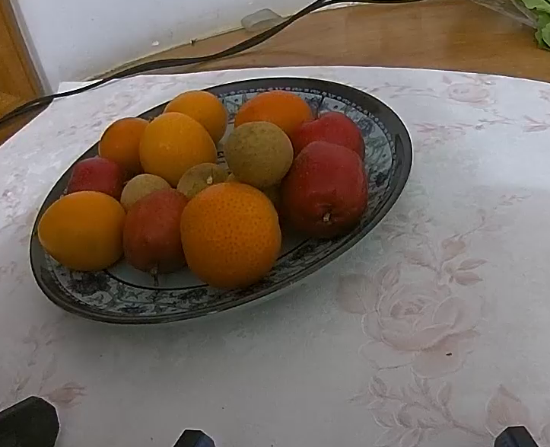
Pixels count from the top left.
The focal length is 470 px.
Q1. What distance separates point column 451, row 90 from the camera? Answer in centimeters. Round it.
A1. Estimated at 27 cm.

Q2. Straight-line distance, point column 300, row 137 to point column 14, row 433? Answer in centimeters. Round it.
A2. It comes to 14 cm.

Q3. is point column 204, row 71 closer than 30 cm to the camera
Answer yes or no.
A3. no

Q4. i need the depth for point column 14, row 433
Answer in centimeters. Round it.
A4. It's about 11 cm away.

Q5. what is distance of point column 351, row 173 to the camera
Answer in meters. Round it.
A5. It's about 0.15 m away.

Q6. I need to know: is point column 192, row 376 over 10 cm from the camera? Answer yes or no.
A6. yes

